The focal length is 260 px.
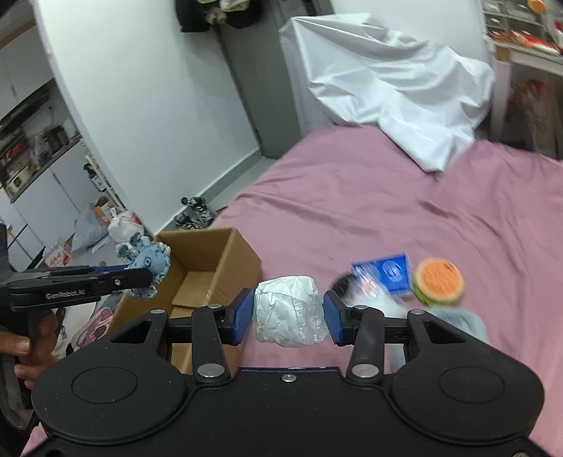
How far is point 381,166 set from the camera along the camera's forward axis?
49.9cm

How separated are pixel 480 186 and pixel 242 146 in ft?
5.11

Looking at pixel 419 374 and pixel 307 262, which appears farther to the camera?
pixel 307 262

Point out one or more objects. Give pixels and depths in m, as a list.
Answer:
- box (225, 260): 0.303 m
- pink bedsheet (405, 211): 0.389 m
- blue packet (385, 272): 0.295 m

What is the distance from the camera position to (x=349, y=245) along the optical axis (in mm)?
377

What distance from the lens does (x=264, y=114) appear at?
155.9cm

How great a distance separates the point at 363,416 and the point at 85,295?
211 millimetres

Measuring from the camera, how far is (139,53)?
3.163ft

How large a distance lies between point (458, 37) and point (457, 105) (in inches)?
16.50

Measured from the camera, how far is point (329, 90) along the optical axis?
66.8 centimetres

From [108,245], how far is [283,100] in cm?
154.5

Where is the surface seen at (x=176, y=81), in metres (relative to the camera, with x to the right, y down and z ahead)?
(-0.621, -0.837, 1.195)

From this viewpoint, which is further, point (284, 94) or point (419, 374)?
point (284, 94)

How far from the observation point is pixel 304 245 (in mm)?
408

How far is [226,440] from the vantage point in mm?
36

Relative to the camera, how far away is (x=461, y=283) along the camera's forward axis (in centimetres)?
24.3

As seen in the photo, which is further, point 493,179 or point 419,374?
point 493,179

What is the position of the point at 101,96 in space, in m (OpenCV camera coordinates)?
(-0.915, -0.664, 0.914)
